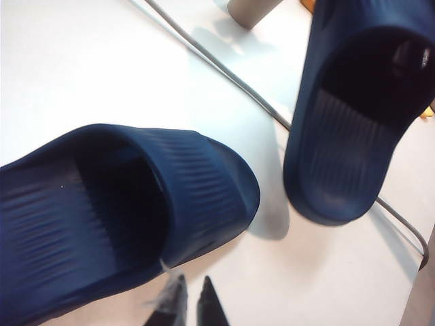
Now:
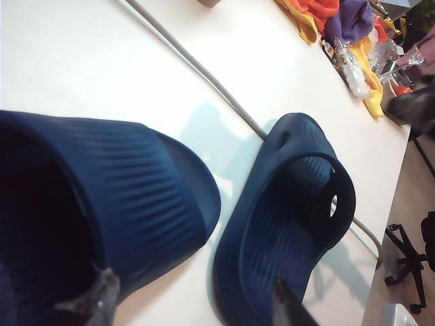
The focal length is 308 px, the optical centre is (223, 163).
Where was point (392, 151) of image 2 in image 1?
out of view
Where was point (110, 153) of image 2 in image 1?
[175, 152]
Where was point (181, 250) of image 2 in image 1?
[227, 226]
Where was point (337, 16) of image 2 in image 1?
hidden
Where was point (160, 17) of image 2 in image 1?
[206, 44]
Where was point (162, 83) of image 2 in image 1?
[210, 99]
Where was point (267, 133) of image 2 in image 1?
hidden
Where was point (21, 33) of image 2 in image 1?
[105, 68]
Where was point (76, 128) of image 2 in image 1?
[152, 135]
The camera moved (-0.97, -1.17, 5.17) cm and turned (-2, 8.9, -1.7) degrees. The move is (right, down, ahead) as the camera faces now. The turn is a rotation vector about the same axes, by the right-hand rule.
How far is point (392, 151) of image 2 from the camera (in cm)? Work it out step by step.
Match in image 1: out of view, so can't triangulate
Estimated depth ≈ 77.0 cm
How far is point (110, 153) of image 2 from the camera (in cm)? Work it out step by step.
Match in image 1: (175, 152)
Lens distortion: small
With the camera's turn undone = (175, 152) rotated by (2, -8.9, 1.7) degrees = (125, 138)
Parallax in x = 125 - 110 = 15 px
Pixels from centre = 125 - 223 = -98 px
Depth = (focal length × move right - pixels from centre × move ahead) / parallax = (308 × (-0.97) - (-98) × 5.17) / 15 = (-298.76 - (-506.66)) / 15 = 207.9 / 15 = 13.9 cm
